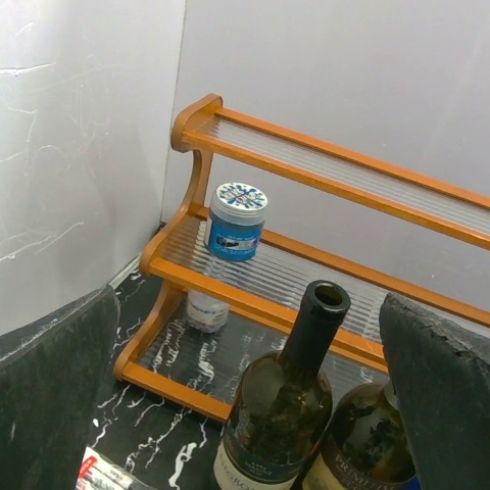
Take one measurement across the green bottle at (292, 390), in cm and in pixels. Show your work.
Real size: about 7.0 cm
Edge pixels: (243, 374), (332, 404)
Size in the image = sqrt((332 - 243)^2 + (404 - 374)^2) = 94 px
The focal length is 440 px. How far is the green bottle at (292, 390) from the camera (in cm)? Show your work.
Distance = focal length * real size / size in the image = 440 * 7.0 / 94 = 32.8 cm
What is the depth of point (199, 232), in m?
0.533
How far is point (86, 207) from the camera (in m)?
0.565
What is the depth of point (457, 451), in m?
0.094
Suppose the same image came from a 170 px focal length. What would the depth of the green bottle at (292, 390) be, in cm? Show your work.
Distance = focal length * real size / size in the image = 170 * 7.0 / 94 = 12.7 cm
